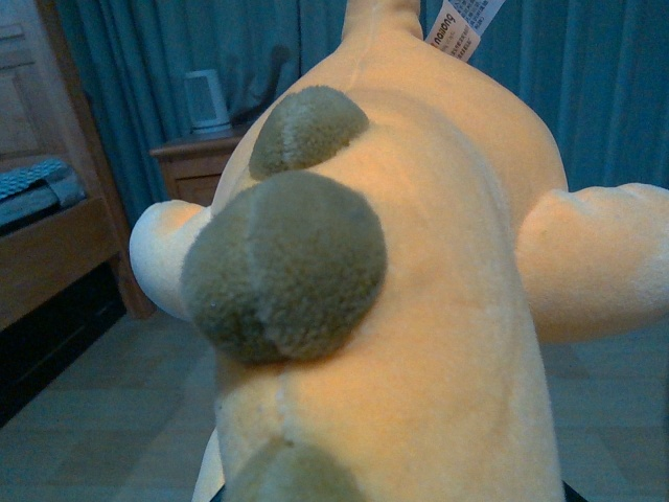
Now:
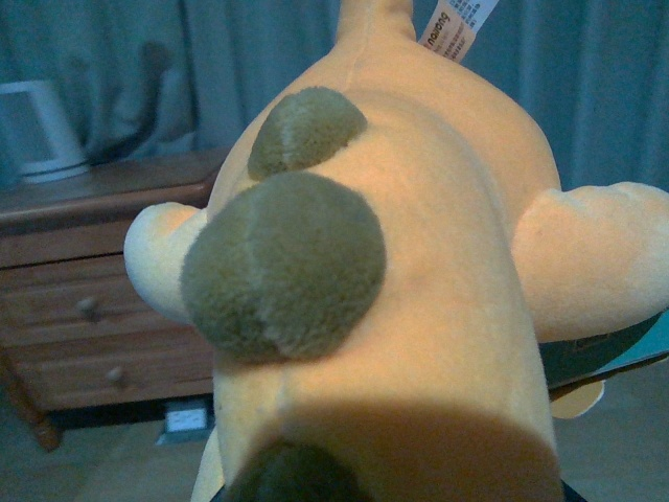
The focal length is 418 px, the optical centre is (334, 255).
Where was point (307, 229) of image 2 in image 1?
moved
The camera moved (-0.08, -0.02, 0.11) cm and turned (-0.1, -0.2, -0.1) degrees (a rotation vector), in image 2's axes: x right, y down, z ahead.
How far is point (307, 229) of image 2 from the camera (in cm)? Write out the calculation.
Same point in image 1: it moved, so can't triangulate
Estimated depth ~ 6.1 cm
